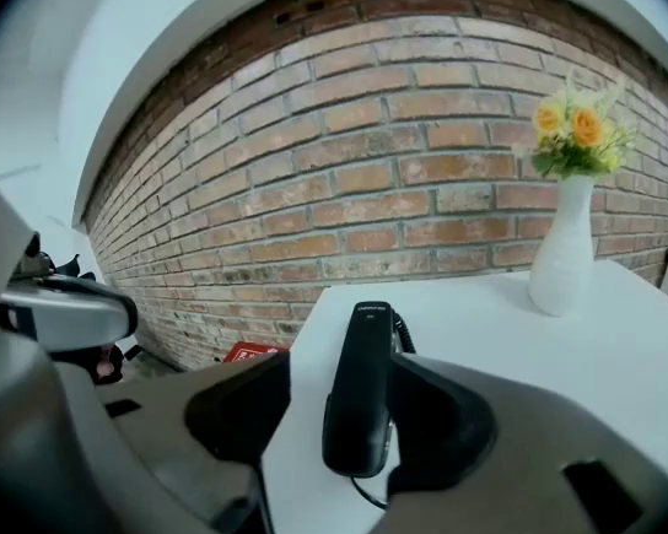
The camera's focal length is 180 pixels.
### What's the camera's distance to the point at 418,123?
24.7 centimetres.

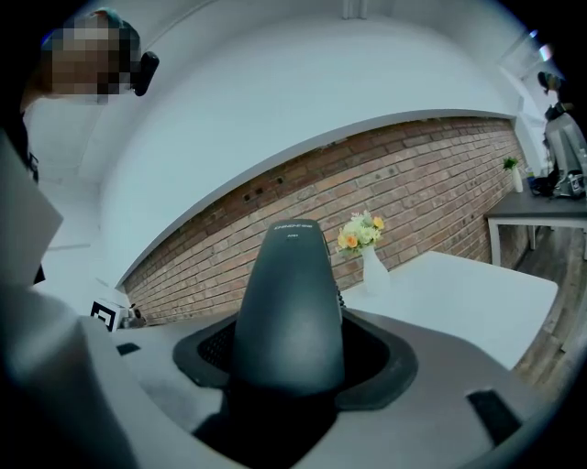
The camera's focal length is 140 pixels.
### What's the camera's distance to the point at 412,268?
49.3 centimetres.

